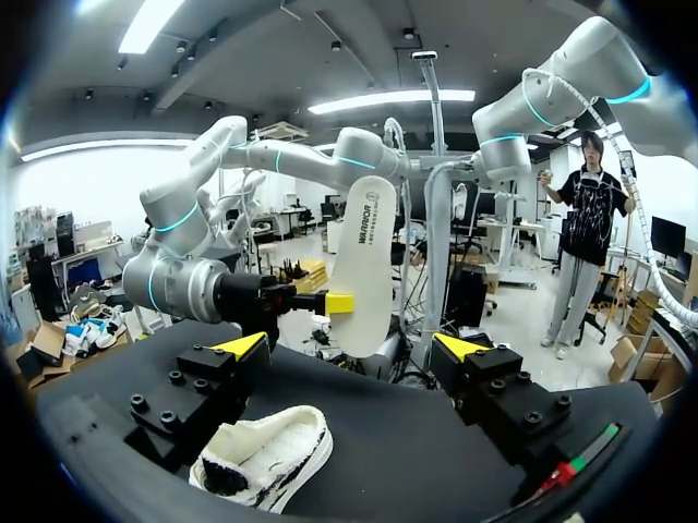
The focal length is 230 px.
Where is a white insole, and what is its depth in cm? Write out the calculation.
Location: (365, 245)
Edges: (357, 358), (364, 178)
Apparent size = sqrt((364 - 357)^2 + (358 - 178)^2) = 180 px
Physical size: about 24.6 cm
Depth = focal length * physical size / apparent size = 230 * 24.6 / 180 = 31.4 cm
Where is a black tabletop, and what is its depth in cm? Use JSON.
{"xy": [394, 429], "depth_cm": 24.9}
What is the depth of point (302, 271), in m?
2.514
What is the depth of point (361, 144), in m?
0.543
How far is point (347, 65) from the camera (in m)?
2.881
